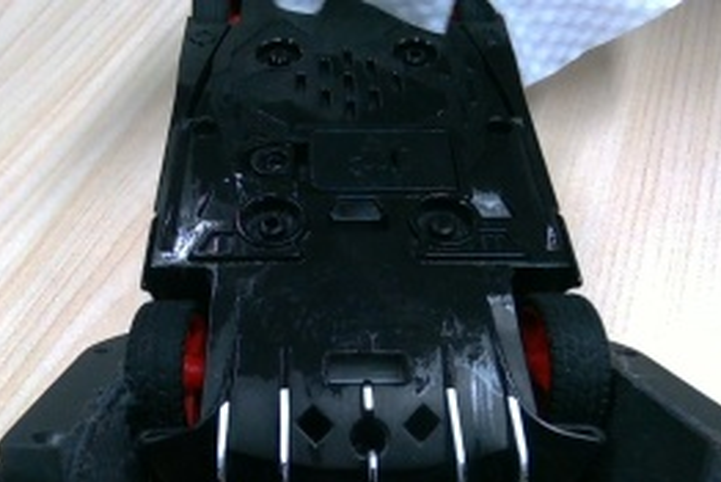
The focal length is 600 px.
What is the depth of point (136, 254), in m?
0.14
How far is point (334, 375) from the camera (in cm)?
7.0
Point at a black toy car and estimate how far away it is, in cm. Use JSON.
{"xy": [364, 345], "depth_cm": 7.2}
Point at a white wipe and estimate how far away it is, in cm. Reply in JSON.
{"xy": [560, 28], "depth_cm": 11.8}
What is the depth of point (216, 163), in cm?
8.9
